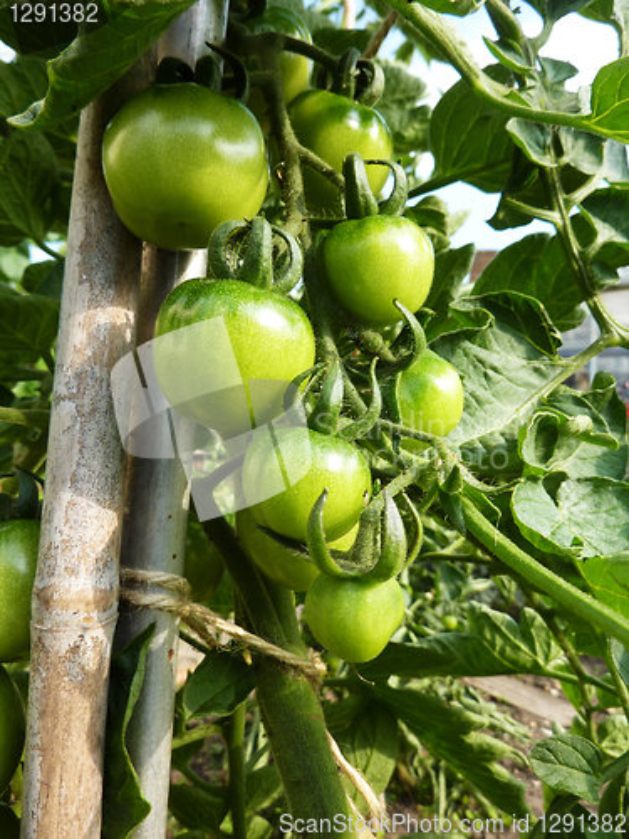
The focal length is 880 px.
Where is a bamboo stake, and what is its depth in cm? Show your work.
Position in the image: (83, 505)
Endpoints: (56, 834), (143, 62)
Apparent span = √((143 − 56)² + (834 − 62)²) = 777 px
Physical span ≈ 24.0 cm
Depth = focal length × physical span ÷ apparent span = 880 × 24.0 ÷ 777 = 27.2 cm
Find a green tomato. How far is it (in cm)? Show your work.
Position in the image: (183, 165)
Endpoints: (106, 178), (264, 148)
Apparent span = √((264 − 106)² + (178 − 148)²) = 161 px
Physical span ≈ 4.9 cm
Depth = focal length × physical span ÷ apparent span = 880 × 4.9 ÷ 161 = 26.8 cm
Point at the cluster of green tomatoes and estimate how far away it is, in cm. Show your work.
Position in the image: (279, 326)
Endpoints: (249, 24), (369, 658)
Apparent span = √((369 − 249)² + (658 − 24)²) = 645 px
Physical span ≈ 19.3 cm
Depth = focal length × physical span ÷ apparent span = 880 × 19.3 ÷ 645 = 26.3 cm
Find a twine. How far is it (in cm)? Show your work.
Position in the image: (212, 636)
Endpoints: (121, 569), (383, 807)
Apparent span = √((383 − 121)² + (807 − 569)²) = 354 px
Physical span ≈ 12.0 cm
Depth = focal length × physical span ÷ apparent span = 880 × 12.0 ÷ 354 = 29.8 cm
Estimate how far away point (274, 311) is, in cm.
24.5
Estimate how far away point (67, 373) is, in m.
0.277
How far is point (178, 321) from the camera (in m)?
0.243
